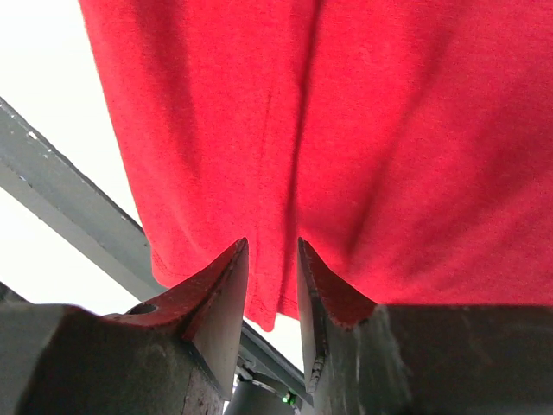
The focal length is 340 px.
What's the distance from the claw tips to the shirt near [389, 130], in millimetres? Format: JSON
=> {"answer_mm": 69}
